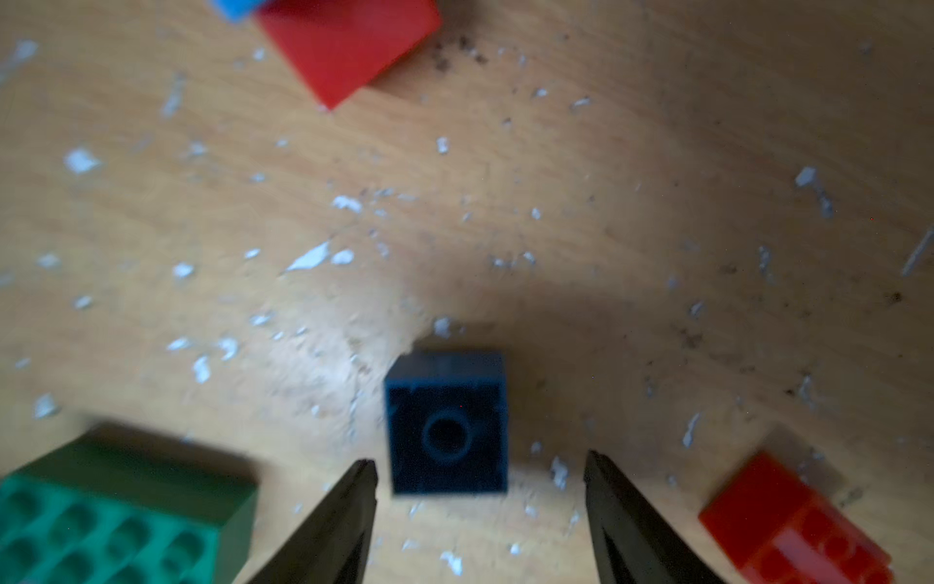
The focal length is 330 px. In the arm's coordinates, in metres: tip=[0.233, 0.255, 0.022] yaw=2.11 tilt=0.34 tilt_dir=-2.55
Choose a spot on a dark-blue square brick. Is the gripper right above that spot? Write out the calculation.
Dark-blue square brick: pixel (447, 423)
Where the gripper would land: (474, 476)
Offset right in the image ≈ -0.007 m
Offset up in the image ≈ 0.016 m
Image right, in the arm's axes = (cos(yaw), sin(yaw)) = (cos(2.11), sin(2.11)) = (-0.513, 0.858)
Image up, in the arm's axes = (-sin(yaw), cos(yaw)) = (-0.858, -0.513)
Move = offset right * image right + offset up * image up = -0.007 * (-0.513, 0.858) + 0.016 * (-0.858, -0.513) = (-0.010, -0.014) m
New position = tip + move = (0.233, 0.255) + (-0.010, -0.014) = (0.223, 0.241) m
Distance to move = sqrt((-0.010)^2 + (-0.014)^2) = 0.017 m
Lined up (within 0.02 m)? 0.017 < 0.02, so yes
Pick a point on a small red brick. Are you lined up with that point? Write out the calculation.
Small red brick: pixel (794, 525)
Where the gripper would land: (474, 476)
Offset right in the image ≈ 0.091 m
Offset up in the image ≈ -0.010 m
Image right, in the arm's axes = (cos(yaw), sin(yaw)) = (cos(2.11), sin(2.11)) = (-0.513, 0.858)
Image up, in the arm's axes = (-sin(yaw), cos(yaw)) = (-0.858, -0.513)
Move = offset right * image right + offset up * image up = 0.091 * (-0.513, 0.858) + (-0.010) * (-0.858, -0.513) = (-0.038, 0.083) m
New position = tip + move = (0.233, 0.255) + (-0.038, 0.083) = (0.195, 0.338) m
Distance to move = sqrt((-0.038)^2 + 0.083^2) = 0.091 m
Lined up (within 0.02 m)? 0.091 >= 0.02, so no
